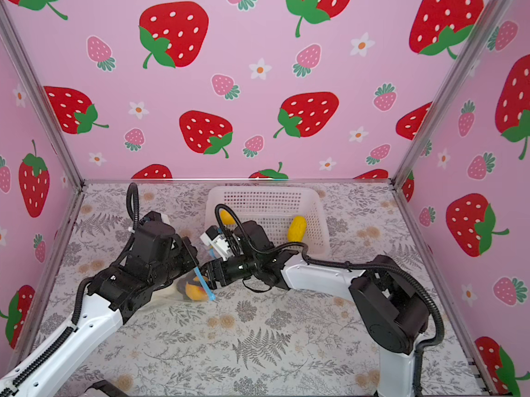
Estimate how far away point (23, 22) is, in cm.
84.7
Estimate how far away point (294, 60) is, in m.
0.938
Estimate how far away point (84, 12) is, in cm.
84.1
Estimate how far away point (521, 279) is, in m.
0.759
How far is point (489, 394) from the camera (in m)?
0.814
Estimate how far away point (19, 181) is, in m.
0.923
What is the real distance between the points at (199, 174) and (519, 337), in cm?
98.7
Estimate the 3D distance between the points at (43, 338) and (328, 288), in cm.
73.3
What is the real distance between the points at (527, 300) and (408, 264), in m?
0.299
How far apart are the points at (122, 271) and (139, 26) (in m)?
0.660
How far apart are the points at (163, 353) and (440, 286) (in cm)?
84.5
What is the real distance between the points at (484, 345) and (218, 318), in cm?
69.6
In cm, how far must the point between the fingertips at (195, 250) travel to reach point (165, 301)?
23.7
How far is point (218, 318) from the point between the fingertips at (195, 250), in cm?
24.7
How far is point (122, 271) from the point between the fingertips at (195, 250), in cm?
24.8
